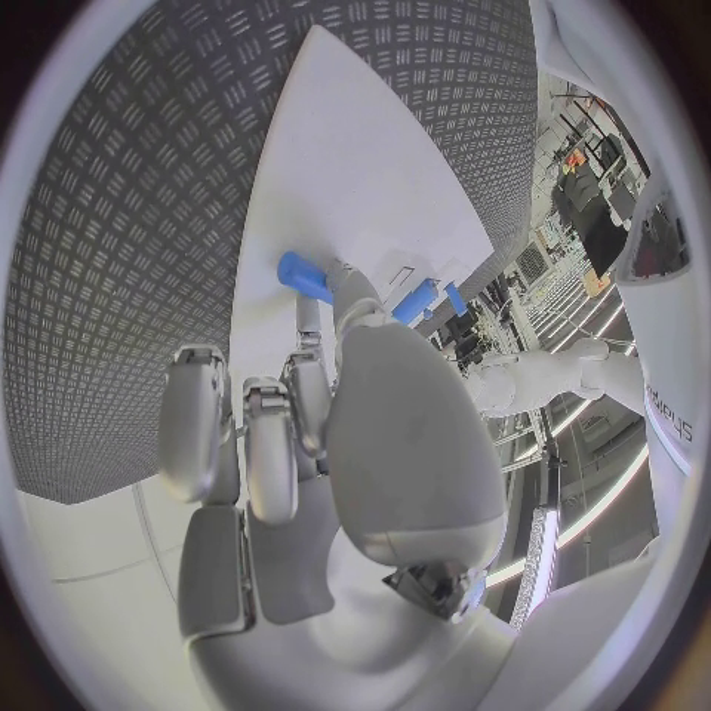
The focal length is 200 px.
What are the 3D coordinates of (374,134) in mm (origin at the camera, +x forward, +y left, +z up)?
(64, -11, 75)

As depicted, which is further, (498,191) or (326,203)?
(498,191)

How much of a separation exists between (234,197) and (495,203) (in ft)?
0.798

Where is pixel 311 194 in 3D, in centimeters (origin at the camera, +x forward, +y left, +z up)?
(7.6, 1.6, 5.6)

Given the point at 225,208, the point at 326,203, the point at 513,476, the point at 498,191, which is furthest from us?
the point at 513,476

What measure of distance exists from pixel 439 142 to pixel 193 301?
151 millimetres

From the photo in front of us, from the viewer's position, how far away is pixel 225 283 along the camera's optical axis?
0.297 feet

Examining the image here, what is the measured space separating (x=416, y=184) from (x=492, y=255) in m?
0.339

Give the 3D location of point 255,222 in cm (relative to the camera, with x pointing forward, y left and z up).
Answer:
(7.3, 4.0, 4.5)

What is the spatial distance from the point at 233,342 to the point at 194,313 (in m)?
0.040

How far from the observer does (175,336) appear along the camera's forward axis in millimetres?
93

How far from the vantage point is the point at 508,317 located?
649 mm

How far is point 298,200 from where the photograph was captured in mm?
75

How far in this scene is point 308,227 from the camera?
90mm

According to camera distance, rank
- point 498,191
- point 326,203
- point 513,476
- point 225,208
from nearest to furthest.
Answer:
point 225,208
point 326,203
point 498,191
point 513,476

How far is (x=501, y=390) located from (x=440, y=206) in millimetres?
364

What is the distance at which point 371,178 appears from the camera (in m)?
0.083

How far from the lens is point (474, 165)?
4.06 inches

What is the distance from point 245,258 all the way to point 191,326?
0.051 metres

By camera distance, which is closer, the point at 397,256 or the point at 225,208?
the point at 225,208

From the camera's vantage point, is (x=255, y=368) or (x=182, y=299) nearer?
(x=182, y=299)

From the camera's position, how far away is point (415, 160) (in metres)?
0.084

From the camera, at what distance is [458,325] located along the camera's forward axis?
181.3 centimetres
